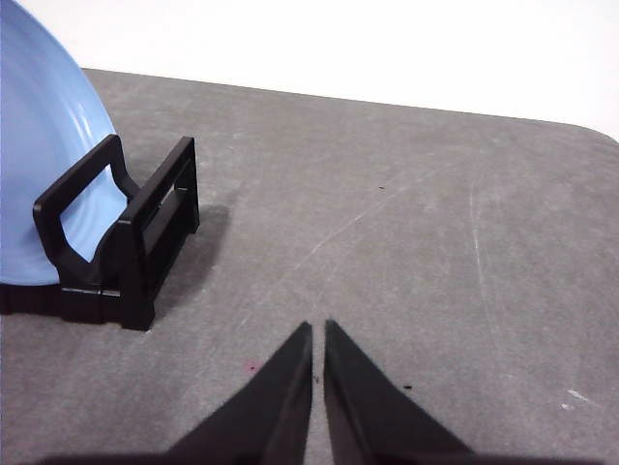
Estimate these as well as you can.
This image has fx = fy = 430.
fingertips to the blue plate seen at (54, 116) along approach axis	234 millimetres
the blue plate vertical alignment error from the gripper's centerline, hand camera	Up: 33 millimetres
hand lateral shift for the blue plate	Left: 197 millimetres
